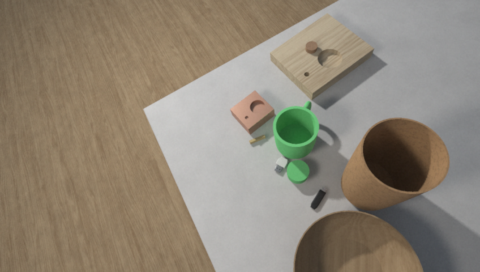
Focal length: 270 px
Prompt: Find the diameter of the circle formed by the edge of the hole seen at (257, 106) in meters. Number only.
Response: 0.03

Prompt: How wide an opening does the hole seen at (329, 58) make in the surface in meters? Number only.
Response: 0.05

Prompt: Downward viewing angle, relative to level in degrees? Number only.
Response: 65

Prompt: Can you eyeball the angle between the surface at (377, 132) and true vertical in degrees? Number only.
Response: 0

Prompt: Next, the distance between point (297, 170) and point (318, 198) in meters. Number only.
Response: 0.06

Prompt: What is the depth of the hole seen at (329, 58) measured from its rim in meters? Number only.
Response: 0.01

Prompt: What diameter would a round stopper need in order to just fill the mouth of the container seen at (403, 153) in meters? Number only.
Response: 0.09

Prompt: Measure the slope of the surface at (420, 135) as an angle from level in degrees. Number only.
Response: 90

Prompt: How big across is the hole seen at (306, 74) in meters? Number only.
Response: 0.01

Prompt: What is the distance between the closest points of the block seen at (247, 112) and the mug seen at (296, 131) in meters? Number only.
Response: 0.03

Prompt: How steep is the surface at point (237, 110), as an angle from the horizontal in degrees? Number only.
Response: 1

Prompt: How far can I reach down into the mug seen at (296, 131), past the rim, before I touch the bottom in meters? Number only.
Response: 0.06

